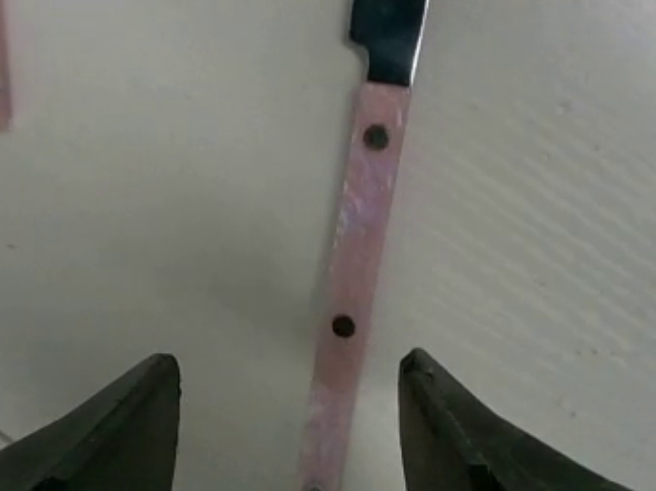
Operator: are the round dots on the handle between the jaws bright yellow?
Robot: No, the round dots on the handle are dark, close to black.
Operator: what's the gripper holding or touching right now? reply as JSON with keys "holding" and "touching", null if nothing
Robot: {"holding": null, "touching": null}
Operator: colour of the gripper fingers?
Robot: black or dark grey
Operator: Are the camera and the pink-handled steel knife seen at 350,268 less than 44 centimeters apart? (Y/N)
Robot: Y
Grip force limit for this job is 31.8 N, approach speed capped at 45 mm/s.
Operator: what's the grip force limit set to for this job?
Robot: The grip force limit is 31.8 N.
